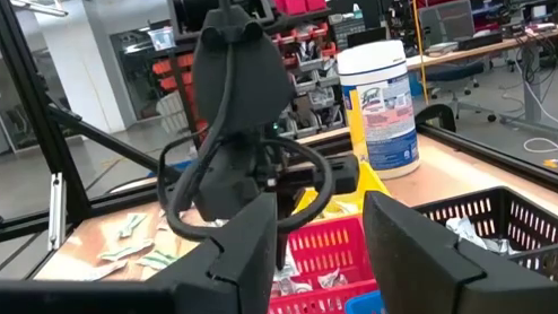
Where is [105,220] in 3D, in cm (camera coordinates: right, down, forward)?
(-33.3, 12.2, 71.0)

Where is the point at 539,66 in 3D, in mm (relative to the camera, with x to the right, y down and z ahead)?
(1806, -630, 2480)

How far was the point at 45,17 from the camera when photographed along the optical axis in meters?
4.322

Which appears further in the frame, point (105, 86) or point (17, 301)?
point (105, 86)

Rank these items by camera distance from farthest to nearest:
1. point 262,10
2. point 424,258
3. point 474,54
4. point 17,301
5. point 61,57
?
point 61,57, point 474,54, point 262,10, point 424,258, point 17,301

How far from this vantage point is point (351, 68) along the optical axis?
558 mm

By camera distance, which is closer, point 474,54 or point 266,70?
point 266,70

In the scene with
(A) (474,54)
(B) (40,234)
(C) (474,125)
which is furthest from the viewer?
(C) (474,125)

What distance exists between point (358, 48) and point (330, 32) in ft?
6.036

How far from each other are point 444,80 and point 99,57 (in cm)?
396.0

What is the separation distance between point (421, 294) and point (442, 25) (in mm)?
3776

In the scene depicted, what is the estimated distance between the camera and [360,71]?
54.7 centimetres

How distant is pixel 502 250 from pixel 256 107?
29.1cm

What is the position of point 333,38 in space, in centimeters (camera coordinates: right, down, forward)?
(35.6, -76.5, 234.7)

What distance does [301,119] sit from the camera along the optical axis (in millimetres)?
2375

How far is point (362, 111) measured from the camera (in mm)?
566

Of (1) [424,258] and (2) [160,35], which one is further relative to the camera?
(2) [160,35]

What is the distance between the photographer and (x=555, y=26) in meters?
2.325

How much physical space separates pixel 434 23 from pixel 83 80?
4.080m

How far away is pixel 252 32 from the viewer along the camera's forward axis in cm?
22.1

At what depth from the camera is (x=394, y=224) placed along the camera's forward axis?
0.082m

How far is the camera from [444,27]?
3311mm

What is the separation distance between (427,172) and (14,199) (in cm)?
362.7
